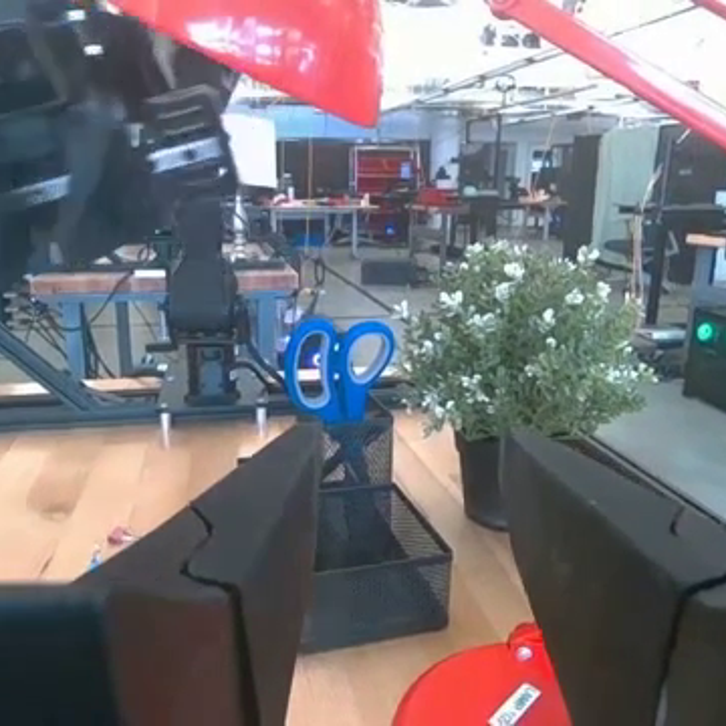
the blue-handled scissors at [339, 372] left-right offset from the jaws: Left 1.6 centimeters
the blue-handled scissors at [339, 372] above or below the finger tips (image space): Above
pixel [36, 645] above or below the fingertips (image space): Below
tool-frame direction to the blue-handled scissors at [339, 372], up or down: Down
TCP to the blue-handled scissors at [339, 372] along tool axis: 31.9 centimeters
